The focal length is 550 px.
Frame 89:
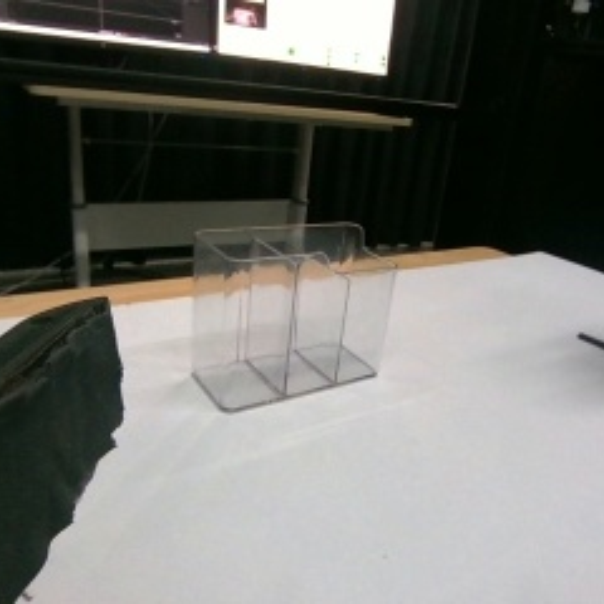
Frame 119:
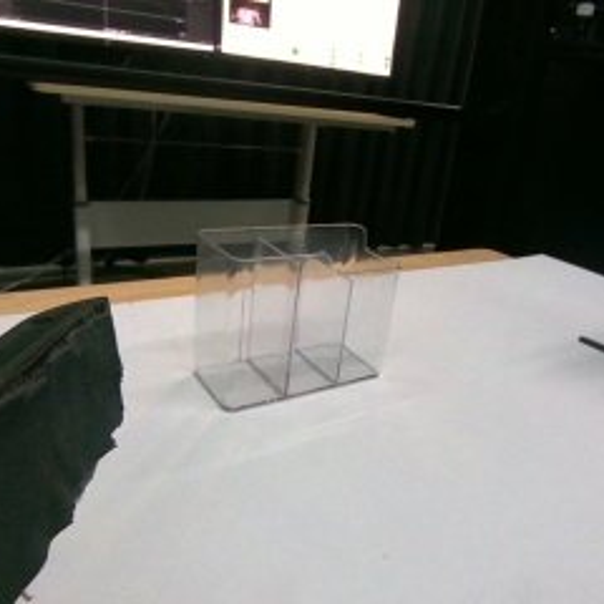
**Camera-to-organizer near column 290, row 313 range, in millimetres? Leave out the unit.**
341

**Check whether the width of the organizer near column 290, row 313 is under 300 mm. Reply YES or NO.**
YES

